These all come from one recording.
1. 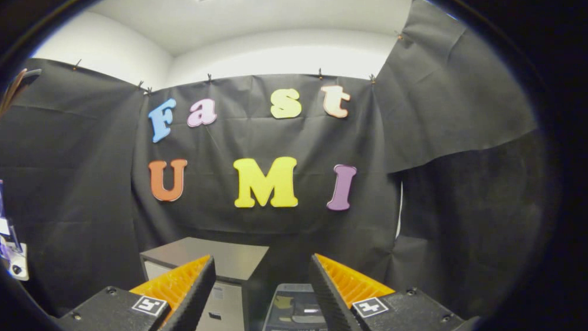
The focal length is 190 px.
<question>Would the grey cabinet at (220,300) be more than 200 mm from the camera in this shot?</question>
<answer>Yes</answer>
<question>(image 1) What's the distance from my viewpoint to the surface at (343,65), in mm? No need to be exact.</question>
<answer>Approximately 1299 mm</answer>
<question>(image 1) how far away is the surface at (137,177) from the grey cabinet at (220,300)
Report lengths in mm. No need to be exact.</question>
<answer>Approximately 1139 mm</answer>
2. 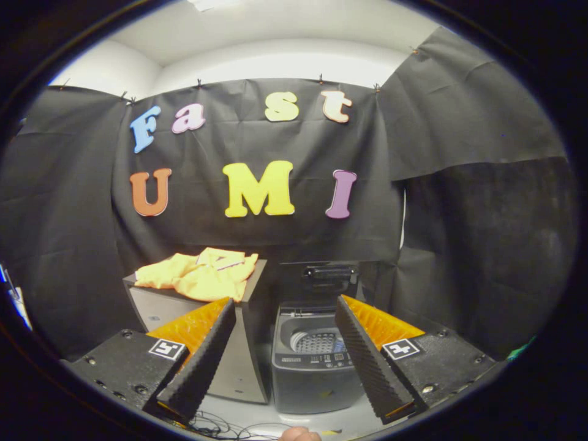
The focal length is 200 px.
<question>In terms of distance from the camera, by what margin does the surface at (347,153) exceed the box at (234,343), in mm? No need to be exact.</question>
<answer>Approximately 586 mm</answer>
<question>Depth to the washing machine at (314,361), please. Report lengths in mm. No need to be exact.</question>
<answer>Approximately 408 mm</answer>
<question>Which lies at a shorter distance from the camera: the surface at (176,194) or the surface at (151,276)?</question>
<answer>The surface at (151,276)</answer>
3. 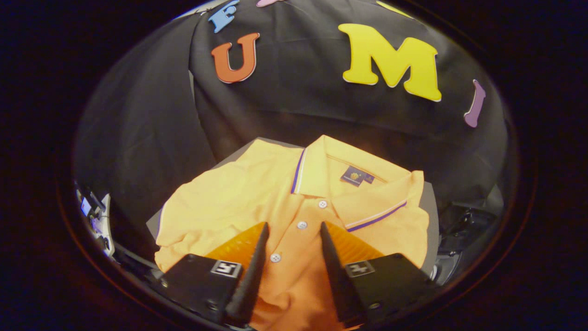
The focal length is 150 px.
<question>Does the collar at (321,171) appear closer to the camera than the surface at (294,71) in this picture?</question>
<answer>Yes</answer>
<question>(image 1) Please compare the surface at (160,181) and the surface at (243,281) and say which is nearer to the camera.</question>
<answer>The surface at (243,281)</answer>
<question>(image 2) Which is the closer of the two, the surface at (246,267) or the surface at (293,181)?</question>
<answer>The surface at (246,267)</answer>
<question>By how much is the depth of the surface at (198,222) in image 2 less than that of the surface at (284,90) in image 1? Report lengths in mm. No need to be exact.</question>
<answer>203 mm</answer>
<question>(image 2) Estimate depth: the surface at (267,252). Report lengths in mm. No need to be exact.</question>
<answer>Approximately 1028 mm</answer>
